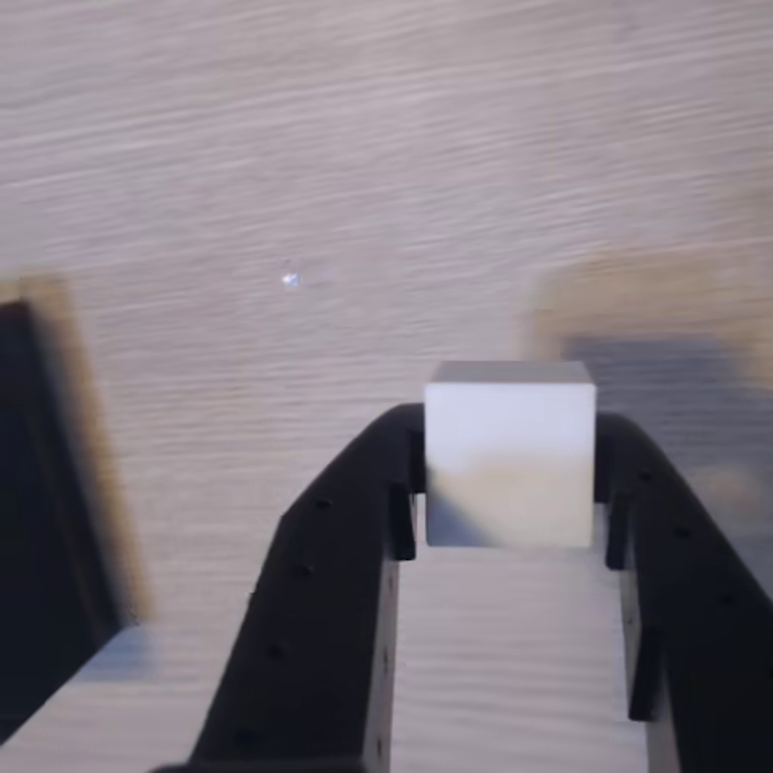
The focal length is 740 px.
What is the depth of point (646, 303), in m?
0.19
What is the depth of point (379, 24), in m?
0.20
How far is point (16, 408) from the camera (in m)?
0.23
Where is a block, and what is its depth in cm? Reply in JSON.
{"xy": [511, 425], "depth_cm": 12.3}
